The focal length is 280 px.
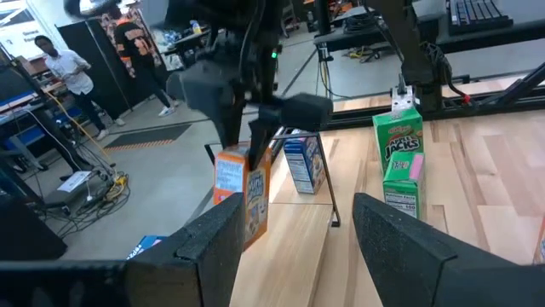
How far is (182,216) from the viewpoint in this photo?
210.4 cm

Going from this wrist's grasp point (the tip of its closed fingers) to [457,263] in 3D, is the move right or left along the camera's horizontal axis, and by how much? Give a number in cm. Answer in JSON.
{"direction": "right", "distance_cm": 2.8}

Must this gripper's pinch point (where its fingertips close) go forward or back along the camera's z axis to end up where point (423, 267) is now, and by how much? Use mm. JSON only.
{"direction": "back", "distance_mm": 46}

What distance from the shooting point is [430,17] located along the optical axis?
0.928 m

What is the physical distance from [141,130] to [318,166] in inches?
171.04

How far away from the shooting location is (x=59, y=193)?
2.810 m

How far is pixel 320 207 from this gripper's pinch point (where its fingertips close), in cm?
35.5

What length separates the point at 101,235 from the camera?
2199 mm

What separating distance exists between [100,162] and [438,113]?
3.544 m

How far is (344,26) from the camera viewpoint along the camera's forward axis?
1082mm

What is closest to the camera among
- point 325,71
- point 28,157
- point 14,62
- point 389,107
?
point 389,107

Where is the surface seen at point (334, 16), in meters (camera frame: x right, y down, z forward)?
(0.253, -0.595, 1.170)

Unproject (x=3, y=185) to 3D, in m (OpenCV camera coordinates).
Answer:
(-2.508, 0.272, 2.528)

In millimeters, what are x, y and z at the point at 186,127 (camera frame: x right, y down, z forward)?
(-1210, -389, 3755)

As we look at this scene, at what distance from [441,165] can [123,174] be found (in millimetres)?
3184

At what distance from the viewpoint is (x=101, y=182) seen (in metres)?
2.954

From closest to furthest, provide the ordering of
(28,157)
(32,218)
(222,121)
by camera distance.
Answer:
(222,121) → (32,218) → (28,157)

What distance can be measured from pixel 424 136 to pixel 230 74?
50.6 cm

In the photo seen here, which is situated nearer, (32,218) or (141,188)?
(32,218)

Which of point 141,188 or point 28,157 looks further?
point 28,157

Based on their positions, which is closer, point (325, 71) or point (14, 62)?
point (325, 71)

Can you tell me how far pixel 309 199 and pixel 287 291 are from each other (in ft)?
0.721

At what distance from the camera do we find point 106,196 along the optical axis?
2744 millimetres

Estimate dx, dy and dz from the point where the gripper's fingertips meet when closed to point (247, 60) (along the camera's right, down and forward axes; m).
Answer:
(-0.036, -0.108, 0.148)

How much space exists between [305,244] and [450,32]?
3.024 ft

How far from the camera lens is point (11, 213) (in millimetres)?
1860

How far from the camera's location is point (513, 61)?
85.72 inches
